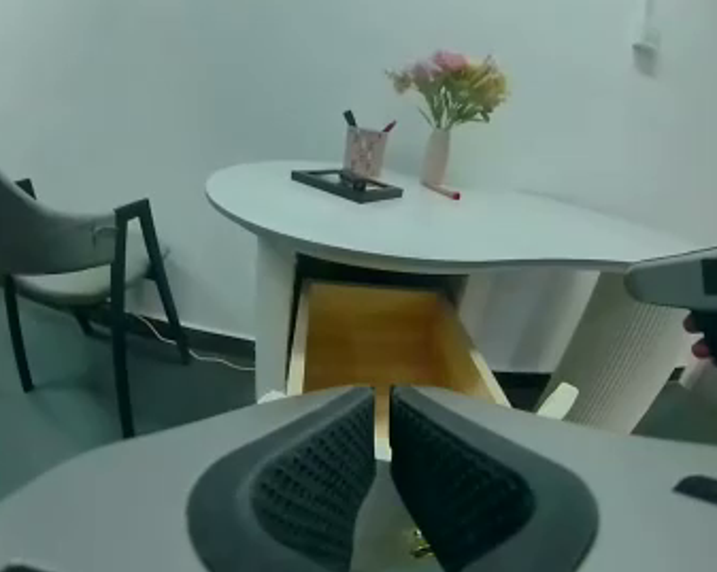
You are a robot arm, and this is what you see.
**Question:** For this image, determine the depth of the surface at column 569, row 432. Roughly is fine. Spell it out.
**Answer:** Sixty-eight millimetres.

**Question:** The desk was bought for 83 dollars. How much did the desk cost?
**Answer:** 83 dollars

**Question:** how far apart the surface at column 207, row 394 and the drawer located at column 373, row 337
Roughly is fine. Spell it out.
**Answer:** Eight hundred seven millimetres.

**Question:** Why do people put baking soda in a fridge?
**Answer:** People put baking soda in a fridge to absorb unpleasant smells.

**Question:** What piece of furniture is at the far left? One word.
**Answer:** Chair

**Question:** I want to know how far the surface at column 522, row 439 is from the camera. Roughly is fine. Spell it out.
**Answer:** Seventy-two millimetres.

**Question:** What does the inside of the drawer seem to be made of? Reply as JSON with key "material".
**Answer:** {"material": "wood"}

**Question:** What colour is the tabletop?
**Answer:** The tabletop is white.

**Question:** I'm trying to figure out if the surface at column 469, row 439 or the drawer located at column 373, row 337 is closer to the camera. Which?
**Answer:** The surface at column 469, row 439.

